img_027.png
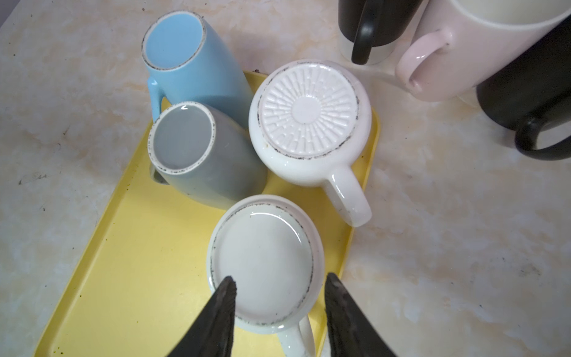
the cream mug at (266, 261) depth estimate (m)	0.139
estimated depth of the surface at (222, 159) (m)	0.147
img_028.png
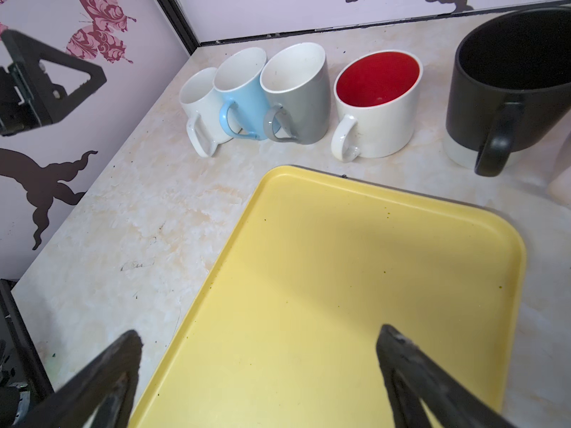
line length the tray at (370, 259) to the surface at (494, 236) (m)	0.105
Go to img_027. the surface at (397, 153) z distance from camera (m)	0.224
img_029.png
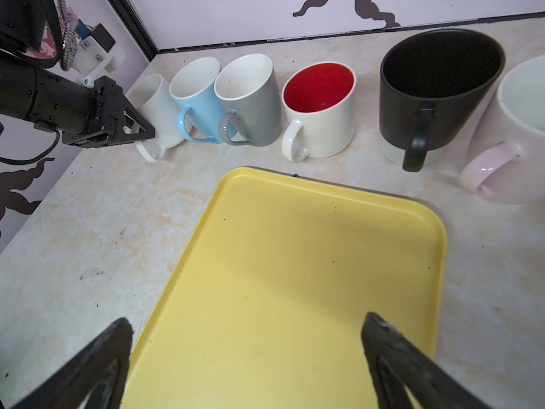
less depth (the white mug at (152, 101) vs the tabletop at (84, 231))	white mug
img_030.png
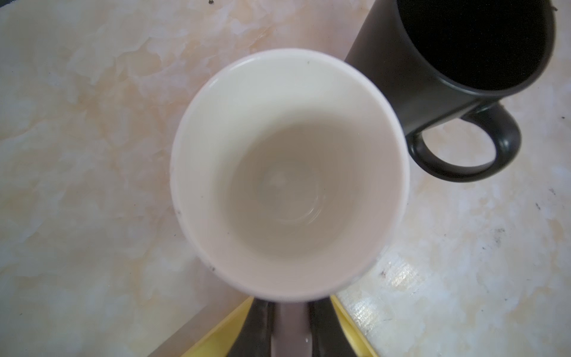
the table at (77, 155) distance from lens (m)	0.162
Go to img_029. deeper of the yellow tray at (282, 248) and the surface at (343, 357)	yellow tray at (282, 248)
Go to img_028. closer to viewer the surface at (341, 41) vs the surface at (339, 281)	surface at (339, 281)
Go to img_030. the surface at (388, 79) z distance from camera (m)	0.108
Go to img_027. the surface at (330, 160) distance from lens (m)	0.140
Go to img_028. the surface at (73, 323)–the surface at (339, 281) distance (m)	0.407
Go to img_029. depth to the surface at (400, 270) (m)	0.247
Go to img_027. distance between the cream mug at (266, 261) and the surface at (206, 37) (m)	0.165
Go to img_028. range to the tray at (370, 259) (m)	0.262
